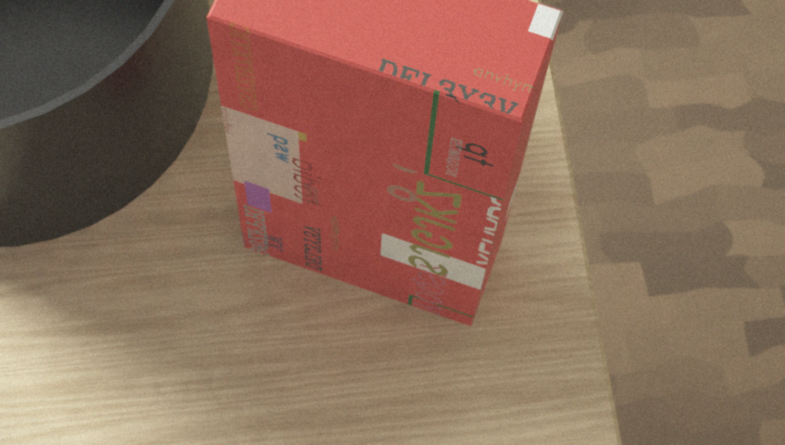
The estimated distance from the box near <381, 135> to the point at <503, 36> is 5.0 centimetres.
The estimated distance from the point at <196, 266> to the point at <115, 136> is 6.6 centimetres.
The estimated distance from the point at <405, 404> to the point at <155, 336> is 9.7 centimetres.
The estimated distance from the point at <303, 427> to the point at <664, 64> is 116.2 centimetres.
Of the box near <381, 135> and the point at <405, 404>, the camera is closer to the box near <381, 135>.
